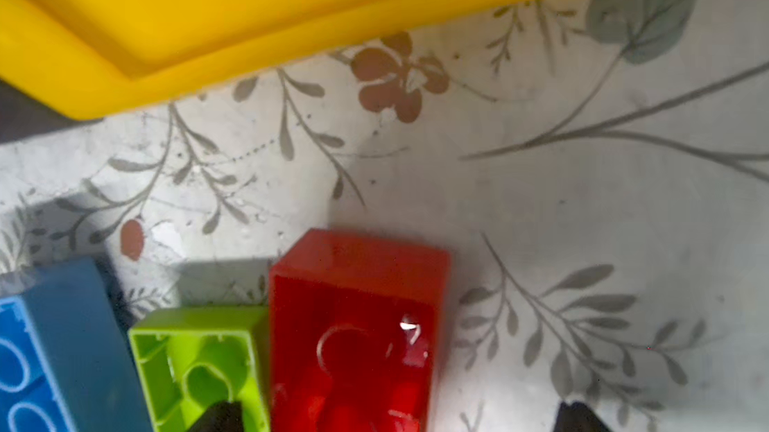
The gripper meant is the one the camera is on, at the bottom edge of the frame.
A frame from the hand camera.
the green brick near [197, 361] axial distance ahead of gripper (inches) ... 0.6
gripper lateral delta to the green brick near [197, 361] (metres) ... left by 0.049
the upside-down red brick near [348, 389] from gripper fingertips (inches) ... 0.6
